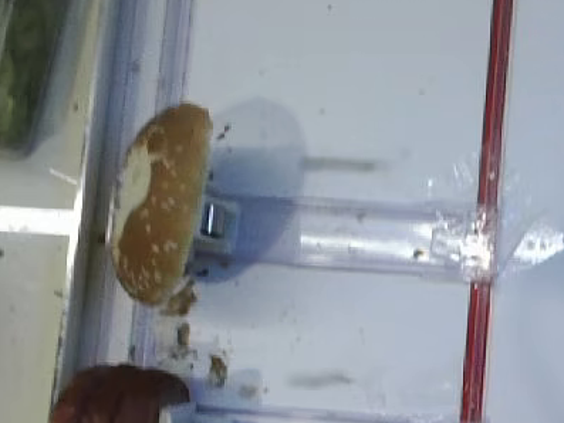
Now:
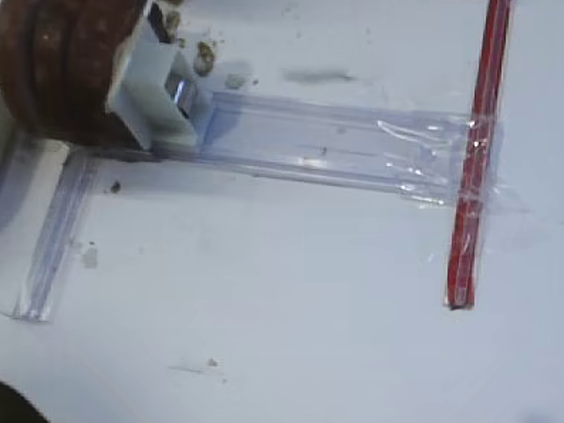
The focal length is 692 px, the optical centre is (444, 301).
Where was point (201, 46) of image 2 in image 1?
[213, 359]
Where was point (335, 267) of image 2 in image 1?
out of view
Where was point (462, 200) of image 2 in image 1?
out of view
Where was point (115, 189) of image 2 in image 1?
out of view
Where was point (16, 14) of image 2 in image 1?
out of view
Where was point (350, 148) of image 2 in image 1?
out of view
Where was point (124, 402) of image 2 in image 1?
out of view
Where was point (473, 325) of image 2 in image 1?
out of view
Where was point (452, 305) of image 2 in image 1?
out of view
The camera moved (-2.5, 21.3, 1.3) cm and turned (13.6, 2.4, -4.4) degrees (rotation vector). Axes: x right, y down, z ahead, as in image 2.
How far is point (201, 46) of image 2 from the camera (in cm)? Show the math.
Same point in image 1: (213, 359)
Lens distortion: small
Without the rotation = (213, 359) rotated by (-13.6, -2.4, 4.4) degrees = (158, 513)
Disparity in y = 513 - 46 = 467 px
Pixels from centre = 513 - 301 = 212 px
Depth = (focal length * move down - pixels from centre * move ahead) / disparity = (692 * 21.3 - 212 * 1.3) / 467 = (14739.6 - 275.6) / 467 = 14464 / 467 = 31.0 cm
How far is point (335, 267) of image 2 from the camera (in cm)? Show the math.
Same point in image 1: out of view, so can't triangulate
Estimated depth ~ 28.1 cm
